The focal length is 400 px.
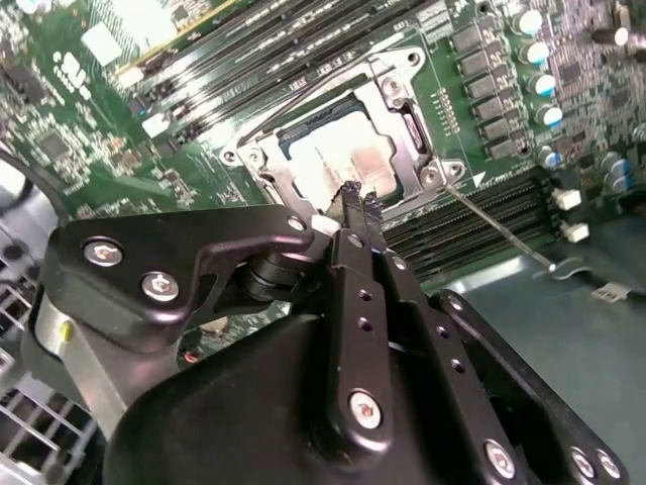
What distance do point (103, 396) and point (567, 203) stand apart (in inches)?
7.56

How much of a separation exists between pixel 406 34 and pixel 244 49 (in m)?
0.067

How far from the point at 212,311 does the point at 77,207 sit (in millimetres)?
156

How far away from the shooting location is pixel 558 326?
0.177 metres

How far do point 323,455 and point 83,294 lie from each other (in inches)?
1.85

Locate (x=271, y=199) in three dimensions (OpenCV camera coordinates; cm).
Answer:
(-2.5, -2.0, 19.9)

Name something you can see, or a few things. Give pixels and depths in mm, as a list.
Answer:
- cpu cover (404, 112): 178 mm

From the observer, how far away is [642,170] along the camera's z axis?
0.626 ft

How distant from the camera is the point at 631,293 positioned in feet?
0.560

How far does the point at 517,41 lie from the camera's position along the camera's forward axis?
0.164 m

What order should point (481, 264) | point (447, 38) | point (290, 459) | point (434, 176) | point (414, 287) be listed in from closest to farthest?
point (290, 459) → point (414, 287) → point (447, 38) → point (434, 176) → point (481, 264)

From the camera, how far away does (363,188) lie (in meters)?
0.190

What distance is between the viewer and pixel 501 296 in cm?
20.7

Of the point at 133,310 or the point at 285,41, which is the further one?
the point at 285,41

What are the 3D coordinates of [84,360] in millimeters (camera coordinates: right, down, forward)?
(-41, 21, 69)

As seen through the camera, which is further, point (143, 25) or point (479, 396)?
point (143, 25)

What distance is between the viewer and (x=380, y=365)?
73 mm

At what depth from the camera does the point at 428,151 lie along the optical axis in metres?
0.187
